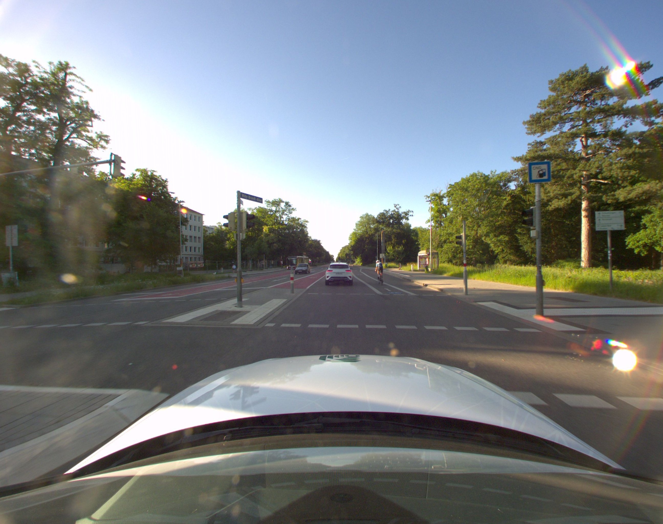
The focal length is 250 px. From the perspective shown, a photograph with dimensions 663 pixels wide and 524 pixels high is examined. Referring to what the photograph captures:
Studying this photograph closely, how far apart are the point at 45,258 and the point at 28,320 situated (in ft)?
52.8

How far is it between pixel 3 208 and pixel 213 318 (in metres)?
23.8

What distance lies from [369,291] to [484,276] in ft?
35.9

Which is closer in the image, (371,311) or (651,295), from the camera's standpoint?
(371,311)

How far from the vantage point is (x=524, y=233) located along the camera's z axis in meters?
43.4

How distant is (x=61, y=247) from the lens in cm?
1900

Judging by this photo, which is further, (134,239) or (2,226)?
(134,239)

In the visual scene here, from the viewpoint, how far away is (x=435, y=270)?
2836 centimetres

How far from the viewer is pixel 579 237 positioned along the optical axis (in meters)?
37.5

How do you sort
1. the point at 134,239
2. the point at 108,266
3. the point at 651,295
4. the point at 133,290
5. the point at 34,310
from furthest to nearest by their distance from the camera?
1. the point at 108,266
2. the point at 134,239
3. the point at 133,290
4. the point at 34,310
5. the point at 651,295

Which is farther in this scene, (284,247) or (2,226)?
(284,247)

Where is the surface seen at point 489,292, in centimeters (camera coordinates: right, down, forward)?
(719, 147, 1164)

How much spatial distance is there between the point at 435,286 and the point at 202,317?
39.5ft

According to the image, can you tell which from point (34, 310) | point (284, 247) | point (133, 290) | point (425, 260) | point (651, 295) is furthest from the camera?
point (284, 247)

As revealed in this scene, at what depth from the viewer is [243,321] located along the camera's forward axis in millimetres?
6389

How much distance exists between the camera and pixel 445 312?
295 inches

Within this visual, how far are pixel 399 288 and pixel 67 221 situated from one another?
25334 mm

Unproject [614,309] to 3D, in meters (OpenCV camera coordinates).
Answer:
(8.22, 1.43, 7.34)

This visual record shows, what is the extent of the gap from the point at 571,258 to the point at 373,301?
43.2m

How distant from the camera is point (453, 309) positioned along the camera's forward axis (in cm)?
808

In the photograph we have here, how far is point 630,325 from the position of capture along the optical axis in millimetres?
5675

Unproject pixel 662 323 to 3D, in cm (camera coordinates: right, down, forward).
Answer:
(750, 143, 571)

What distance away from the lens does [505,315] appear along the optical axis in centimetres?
712
